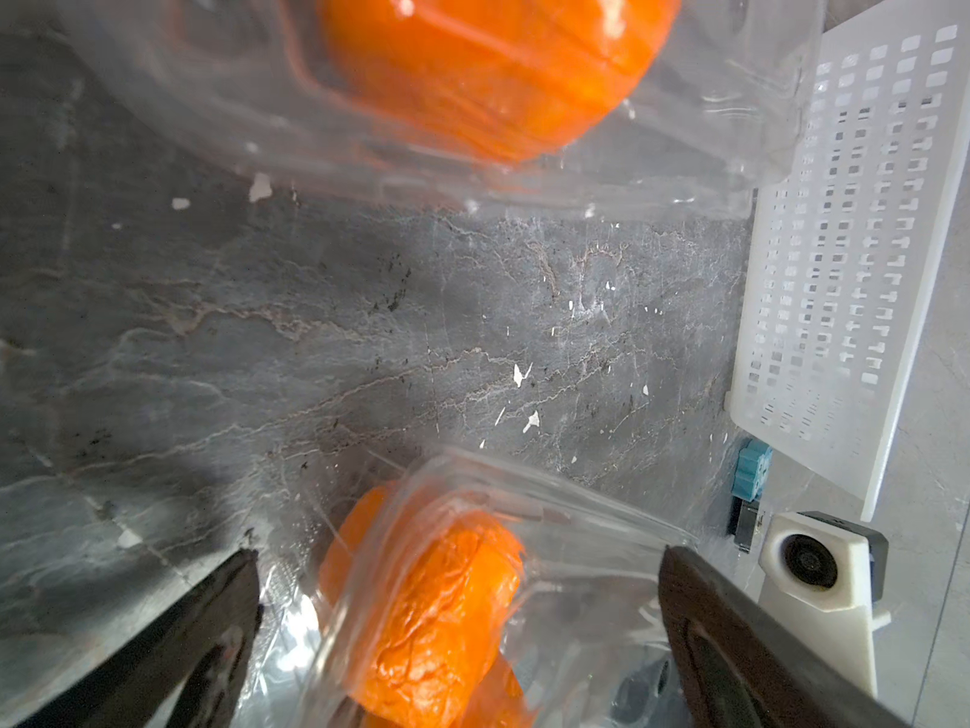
The remaining forward travel before the fingers are even with the white perforated basket seen at (853, 223) is twenty-one centimetres.
Compared with the jaws, the white perforated basket seen at (853, 223) is off to the right.
Seen from the hand camera, aiming at the white perforated basket seen at (853, 223) calls for a shift up.
